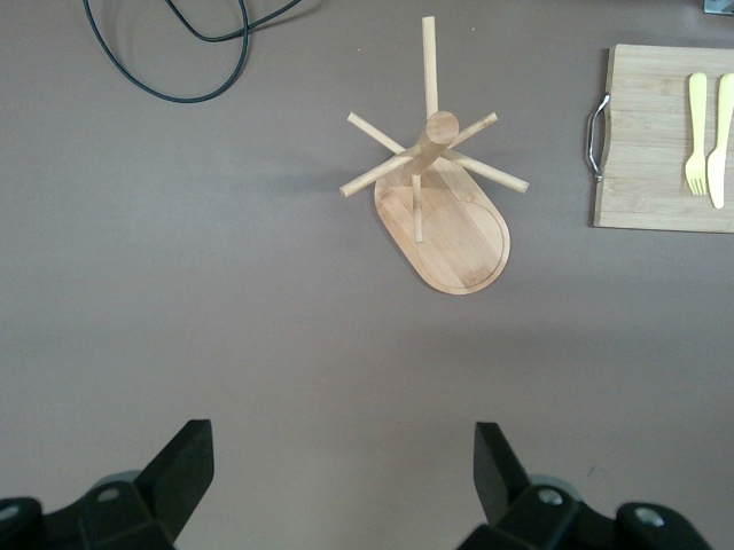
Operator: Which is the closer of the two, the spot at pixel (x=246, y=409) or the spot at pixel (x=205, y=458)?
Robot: The spot at pixel (x=205, y=458).
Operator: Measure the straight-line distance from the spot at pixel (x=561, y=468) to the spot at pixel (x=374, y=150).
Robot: Approximately 53.6 centimeters.
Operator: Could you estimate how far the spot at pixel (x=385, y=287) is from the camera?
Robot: Approximately 62.6 centimeters.
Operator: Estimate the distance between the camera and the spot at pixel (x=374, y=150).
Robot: Approximately 60.8 centimeters.
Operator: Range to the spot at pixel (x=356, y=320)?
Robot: Approximately 63.1 centimeters.
